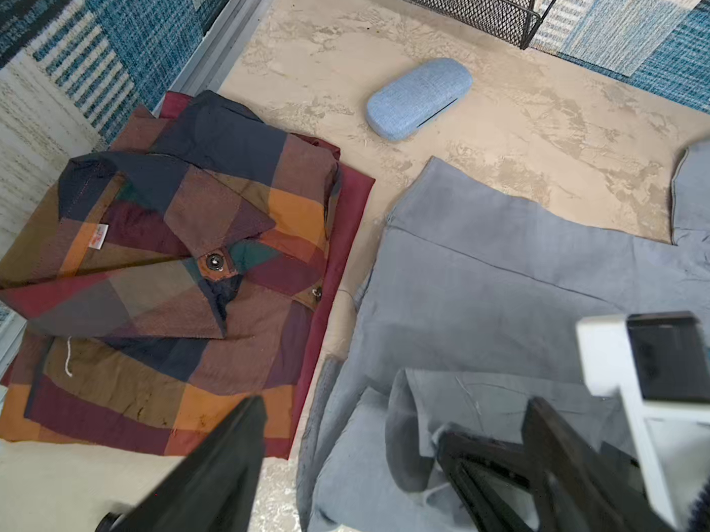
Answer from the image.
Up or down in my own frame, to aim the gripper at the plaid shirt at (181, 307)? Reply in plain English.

You'd move down.

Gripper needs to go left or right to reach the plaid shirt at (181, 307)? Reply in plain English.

That's left.

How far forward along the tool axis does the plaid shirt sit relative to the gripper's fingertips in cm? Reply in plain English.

14.8 cm ahead.

